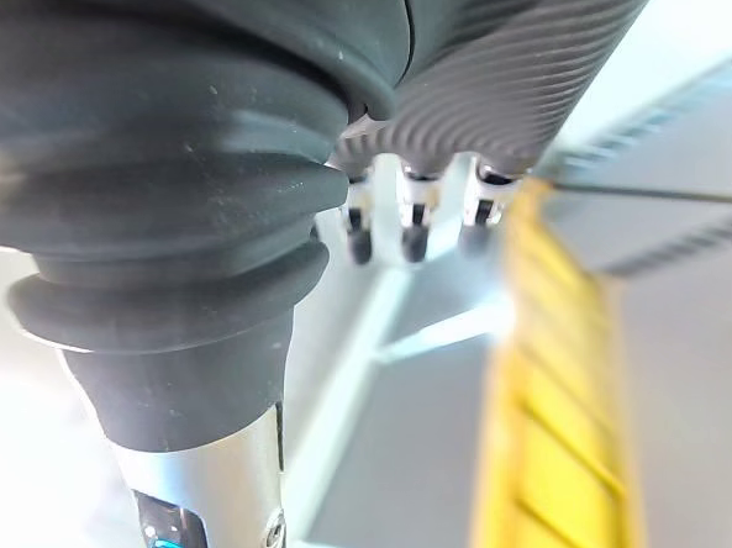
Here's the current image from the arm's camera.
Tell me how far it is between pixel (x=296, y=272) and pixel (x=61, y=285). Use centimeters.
4.0 centimeters
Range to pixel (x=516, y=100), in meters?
0.088 meters
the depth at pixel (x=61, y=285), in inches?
2.5 inches
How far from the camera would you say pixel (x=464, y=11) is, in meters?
0.065 meters
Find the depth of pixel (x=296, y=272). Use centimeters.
7.6 centimeters
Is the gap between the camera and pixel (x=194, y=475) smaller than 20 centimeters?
yes
